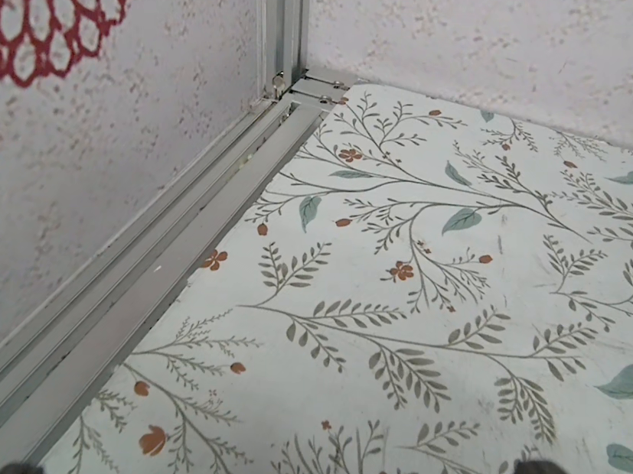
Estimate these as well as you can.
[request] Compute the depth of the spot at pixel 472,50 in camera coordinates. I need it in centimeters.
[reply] 43.0cm
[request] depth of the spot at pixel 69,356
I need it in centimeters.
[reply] 26.4cm
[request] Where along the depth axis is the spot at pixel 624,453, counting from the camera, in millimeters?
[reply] 226mm
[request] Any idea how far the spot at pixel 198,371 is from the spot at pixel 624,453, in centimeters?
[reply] 18.5cm
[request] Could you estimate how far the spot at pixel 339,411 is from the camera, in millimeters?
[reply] 231mm
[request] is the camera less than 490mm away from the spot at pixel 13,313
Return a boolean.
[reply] true
